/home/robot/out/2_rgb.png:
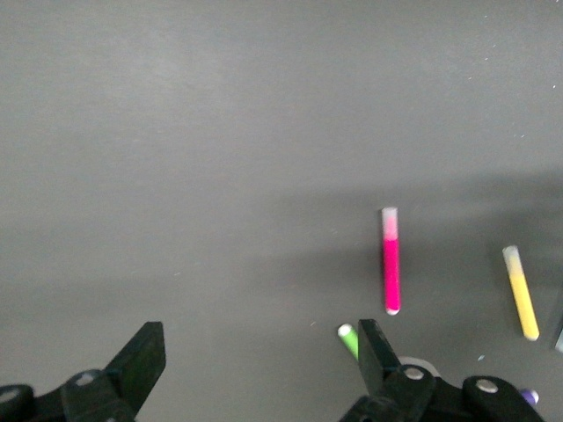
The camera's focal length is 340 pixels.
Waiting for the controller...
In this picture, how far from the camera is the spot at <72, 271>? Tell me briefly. Somewhere near 15.6in.
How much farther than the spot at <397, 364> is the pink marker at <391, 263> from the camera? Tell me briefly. 11.2in behind.
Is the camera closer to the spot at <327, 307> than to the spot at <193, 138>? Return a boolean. false
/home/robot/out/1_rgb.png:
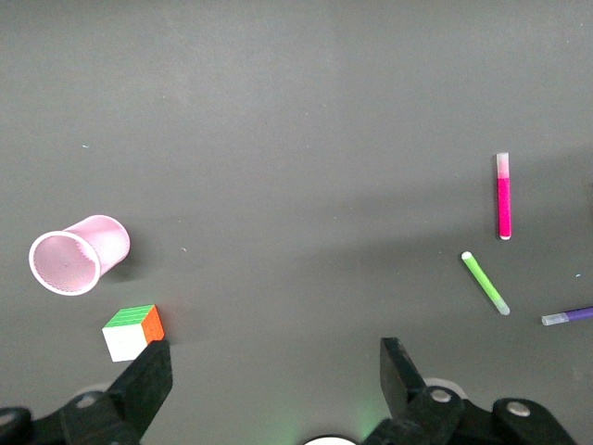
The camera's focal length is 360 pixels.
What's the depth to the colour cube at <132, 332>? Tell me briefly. Somewhere near 21.1in.
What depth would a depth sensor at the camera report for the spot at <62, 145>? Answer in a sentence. The spot at <62, 145> sits about 20.2in away.
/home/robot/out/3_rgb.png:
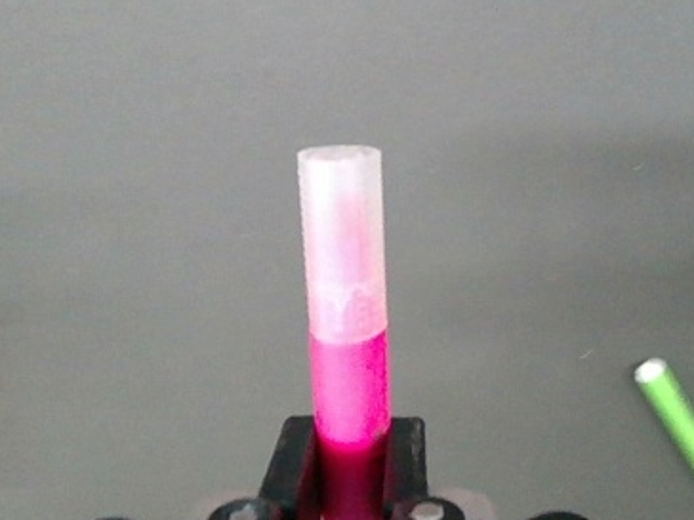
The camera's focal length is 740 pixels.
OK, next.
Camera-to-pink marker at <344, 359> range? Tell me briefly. Roughly 5.5in from the viewpoint.
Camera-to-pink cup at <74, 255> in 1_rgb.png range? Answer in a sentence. The pink cup at <74, 255> in 1_rgb.png sits about 20.4in away.
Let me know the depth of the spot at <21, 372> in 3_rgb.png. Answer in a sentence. I'd say 20.7in.
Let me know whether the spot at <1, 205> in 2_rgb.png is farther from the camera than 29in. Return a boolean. false
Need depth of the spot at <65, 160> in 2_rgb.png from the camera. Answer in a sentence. I'd say 14.3in.
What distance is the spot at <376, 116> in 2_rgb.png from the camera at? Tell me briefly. Around 14.4in.
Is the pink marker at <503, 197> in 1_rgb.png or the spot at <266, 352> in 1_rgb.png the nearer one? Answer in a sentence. The pink marker at <503, 197> in 1_rgb.png is nearer the lens.
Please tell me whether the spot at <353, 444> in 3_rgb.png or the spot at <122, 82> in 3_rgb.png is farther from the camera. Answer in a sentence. I'd go with the spot at <122, 82> in 3_rgb.png.
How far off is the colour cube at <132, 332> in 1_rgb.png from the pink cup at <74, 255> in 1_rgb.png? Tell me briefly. approx 5.6in
